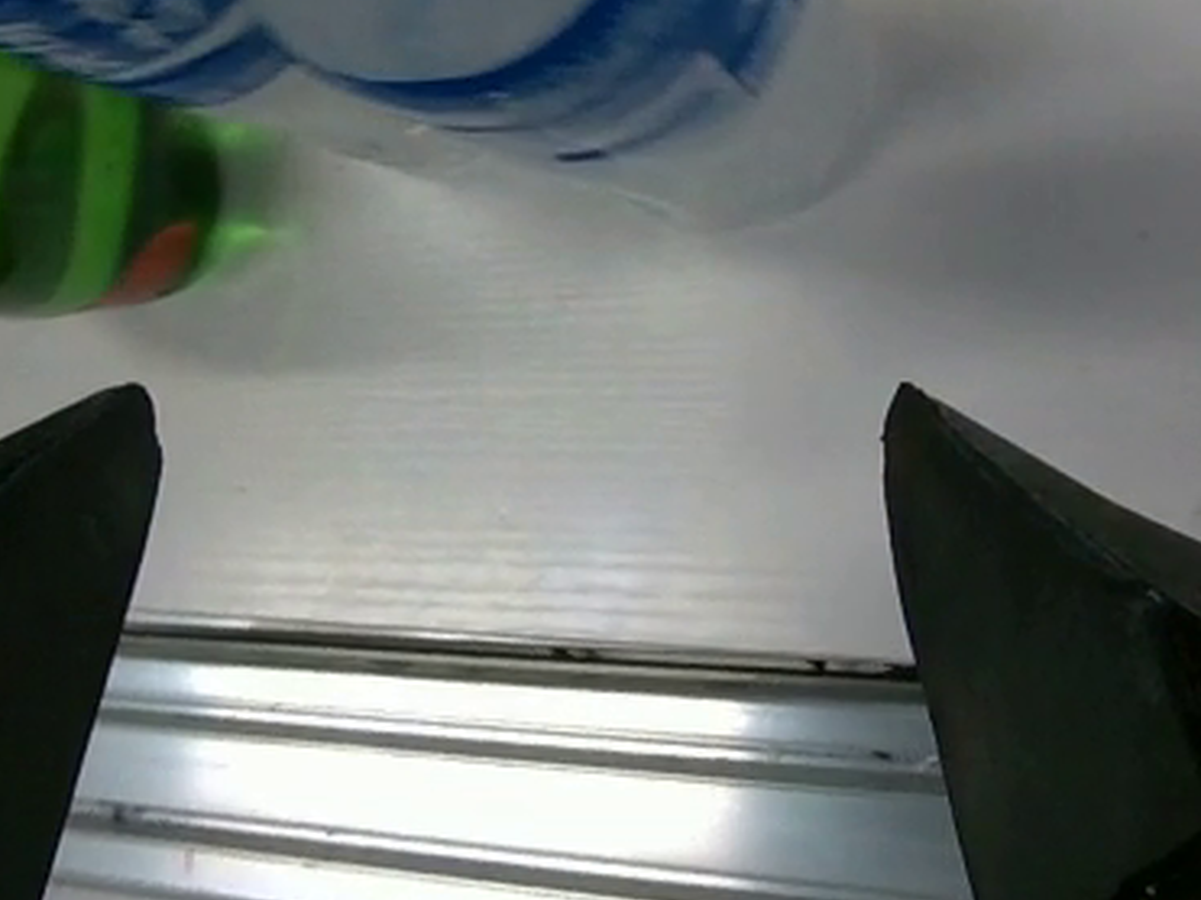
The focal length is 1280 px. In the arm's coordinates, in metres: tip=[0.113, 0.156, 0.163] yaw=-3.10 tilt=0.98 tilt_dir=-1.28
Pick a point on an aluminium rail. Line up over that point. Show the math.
Aluminium rail: pixel (535, 862)
Spot straight below the gripper: (783, 390)
Error right in the picture ≈ -0.061 m
Error up in the picture ≈ -0.114 m
Picture right, in the arm's axes = (cos(yaw), sin(yaw)) = (cos(-3.10), sin(-3.10)) = (-0.999, -0.042)
Picture up, in the arm's axes = (-sin(yaw), cos(yaw)) = (0.042, -0.999)
Move = error right * picture right + error up * picture up = -0.061 * (-0.999, -0.042) + (-0.114) * (0.042, -0.999) = (0.056, 0.116) m
New position = tip + move = (0.113, 0.156) + (0.056, 0.116) = (0.169, 0.272) m
Length of the move = sqrt(0.056^2 + 0.116^2) = 0.129 m
Lined up to begin with (within 0.02 m)? 0.129 >= 0.02, so no
